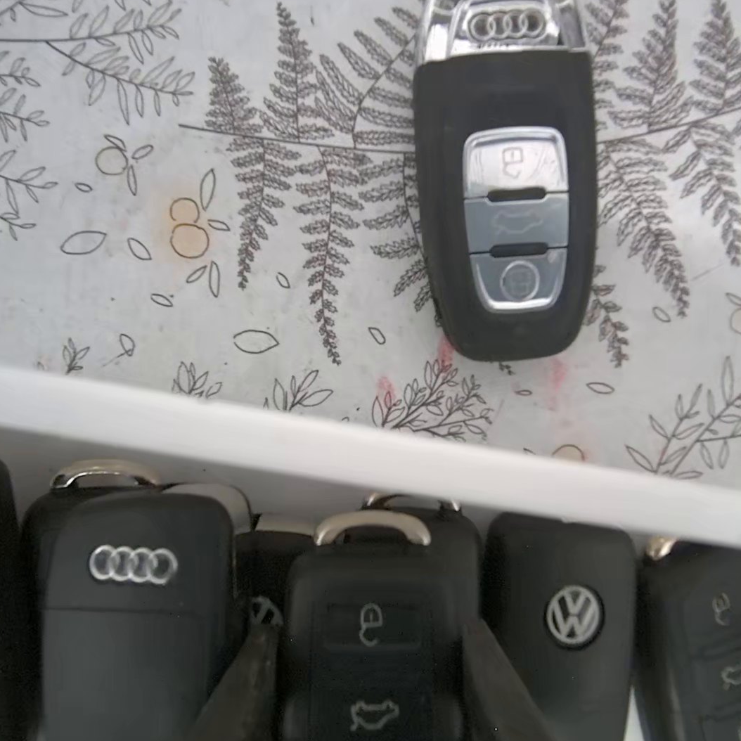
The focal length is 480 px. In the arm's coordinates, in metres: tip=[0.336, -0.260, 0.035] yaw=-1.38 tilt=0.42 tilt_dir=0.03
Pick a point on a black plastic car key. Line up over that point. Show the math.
Black plastic car key: at (371, 649)
Where the gripper would land: (361, 642)
Error right in the picture ≈ 0.000 m
Error up in the picture ≈ 0.007 m
Picture right, in the arm's axes = (cos(yaw), sin(yaw)) = (cos(-1.38), sin(-1.38)) = (0.190, -0.982)
Picture up, in the arm's axes = (-sin(yaw), cos(yaw)) = (0.982, 0.190)
Move = error right * picture right + error up * picture up = 0.000 * (0.190, -0.982) + 0.007 * (0.982, 0.190) = (0.007, 0.001) m
Target = tip + move = (0.336, -0.260) + (0.007, 0.001) = (0.343, -0.259) m
Length of the move = sqrt(0.007^2 + 0.001^2) = 0.007 m
Lined up already (within 0.02 m)? 0.007 < 0.02, so yes
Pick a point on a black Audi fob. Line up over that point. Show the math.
Black Audi fob: at (512, 198)
Where the gripper would land: (361, 642)
Error right in the picture ≈ 0.034 m
Error up in the picture ≈ 0.084 m
Picture right, in the arm's axes = (cos(yaw), sin(yaw)) = (cos(-1.38), sin(-1.38)) = (0.190, -0.982)
Picture up, in the arm's axes = (-sin(yaw), cos(yaw)) = (0.982, 0.190)
Move = error right * picture right + error up * picture up = 0.034 * (0.190, -0.982) + 0.084 * (0.982, 0.190) = (0.089, -0.017) m
Target = tip + move = (0.336, -0.260) + (0.089, -0.017) = (0.425, -0.277) m
Length of the move = sqrt(0.089^2 + (-0.017)^2) = 0.091 m
Lined up already (within 0.02 m)? 0.091 >= 0.02, so no
